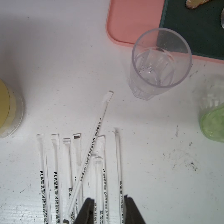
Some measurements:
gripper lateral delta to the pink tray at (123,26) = 1.2 inches to the right
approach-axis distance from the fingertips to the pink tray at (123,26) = 11.4 inches
